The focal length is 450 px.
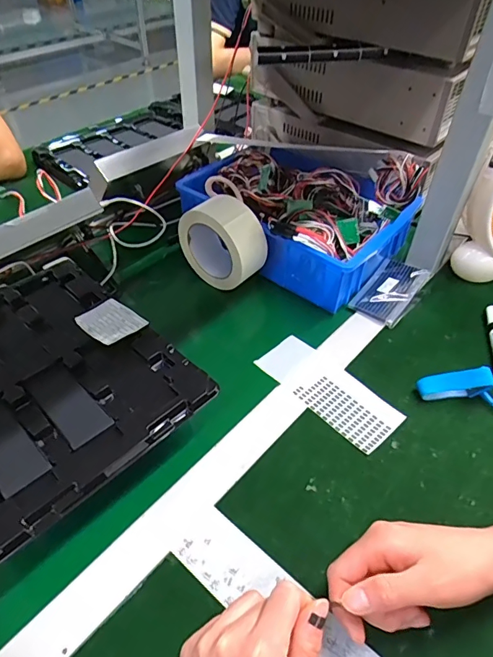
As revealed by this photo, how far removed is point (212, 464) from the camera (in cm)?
43.0

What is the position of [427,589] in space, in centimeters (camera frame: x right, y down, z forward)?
(11.6, 16.8, 28.9)

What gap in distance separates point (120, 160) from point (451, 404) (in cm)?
51.5

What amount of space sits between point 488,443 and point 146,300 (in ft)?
1.66

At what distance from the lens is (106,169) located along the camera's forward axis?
0.60 m

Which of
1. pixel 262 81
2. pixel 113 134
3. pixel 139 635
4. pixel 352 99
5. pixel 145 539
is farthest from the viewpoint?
pixel 113 134

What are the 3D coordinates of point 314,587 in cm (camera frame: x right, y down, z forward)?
(5.5, 20.7, 35.8)

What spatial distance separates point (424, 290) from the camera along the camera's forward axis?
60.3 cm

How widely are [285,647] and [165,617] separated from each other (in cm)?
11.7

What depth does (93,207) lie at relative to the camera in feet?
1.88

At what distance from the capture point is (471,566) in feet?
0.98

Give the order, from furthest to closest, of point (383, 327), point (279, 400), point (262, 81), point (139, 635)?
point (262, 81) → point (383, 327) → point (279, 400) → point (139, 635)

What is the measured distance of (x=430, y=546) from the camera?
30.8 centimetres

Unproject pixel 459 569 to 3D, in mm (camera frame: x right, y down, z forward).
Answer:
(142, 160, 298)

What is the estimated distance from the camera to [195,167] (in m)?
0.73

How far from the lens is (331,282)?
54.9cm

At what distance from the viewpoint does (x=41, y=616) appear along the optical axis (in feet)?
1.14

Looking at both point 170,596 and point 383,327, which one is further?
point 383,327

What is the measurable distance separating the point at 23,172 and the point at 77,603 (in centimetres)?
71.1

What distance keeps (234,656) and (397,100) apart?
65.2 centimetres

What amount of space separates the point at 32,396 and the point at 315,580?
0.948ft

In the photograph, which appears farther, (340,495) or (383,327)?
(383,327)

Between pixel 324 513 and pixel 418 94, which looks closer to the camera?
pixel 324 513
